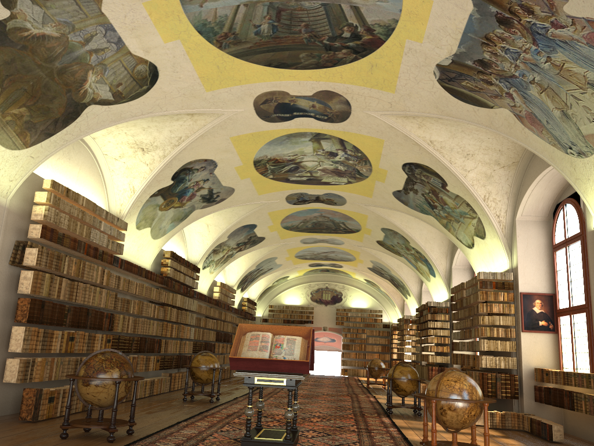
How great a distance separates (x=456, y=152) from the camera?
1303cm

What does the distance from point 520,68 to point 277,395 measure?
13448 mm

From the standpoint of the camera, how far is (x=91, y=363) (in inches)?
336

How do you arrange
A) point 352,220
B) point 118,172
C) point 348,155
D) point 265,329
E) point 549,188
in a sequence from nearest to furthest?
point 265,329 → point 549,188 → point 118,172 → point 348,155 → point 352,220

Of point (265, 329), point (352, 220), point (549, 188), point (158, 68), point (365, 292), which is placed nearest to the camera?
point (265, 329)

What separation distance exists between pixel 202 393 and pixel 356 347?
2382cm

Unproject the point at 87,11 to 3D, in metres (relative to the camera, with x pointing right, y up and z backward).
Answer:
(-3.41, 3.60, -8.37)

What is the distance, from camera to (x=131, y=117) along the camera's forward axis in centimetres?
1149

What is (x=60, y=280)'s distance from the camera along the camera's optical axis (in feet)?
36.5

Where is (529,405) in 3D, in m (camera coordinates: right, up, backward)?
(5.67, -4.19, -12.55)

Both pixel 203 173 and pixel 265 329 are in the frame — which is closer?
pixel 265 329

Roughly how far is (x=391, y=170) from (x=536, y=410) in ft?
24.8

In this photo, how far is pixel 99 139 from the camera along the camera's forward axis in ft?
43.5

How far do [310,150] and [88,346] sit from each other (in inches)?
322

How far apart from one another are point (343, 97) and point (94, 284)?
778cm

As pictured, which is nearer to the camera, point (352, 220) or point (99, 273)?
point (99, 273)

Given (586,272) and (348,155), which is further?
(348,155)

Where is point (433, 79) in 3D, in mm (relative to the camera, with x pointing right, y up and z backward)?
(2717, 3049, -10231)

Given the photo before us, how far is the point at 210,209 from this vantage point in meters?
18.8

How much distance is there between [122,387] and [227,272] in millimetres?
21276

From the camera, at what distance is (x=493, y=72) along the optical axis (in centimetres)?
906

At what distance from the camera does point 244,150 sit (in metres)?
15.2

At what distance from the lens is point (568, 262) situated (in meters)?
12.3
